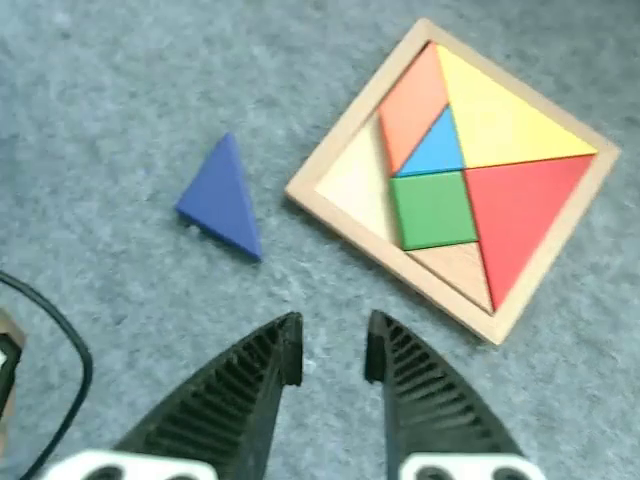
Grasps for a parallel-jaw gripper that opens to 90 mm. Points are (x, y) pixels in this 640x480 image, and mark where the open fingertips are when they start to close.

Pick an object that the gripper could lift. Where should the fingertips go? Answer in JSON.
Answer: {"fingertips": [[188, 170], [284, 226]]}

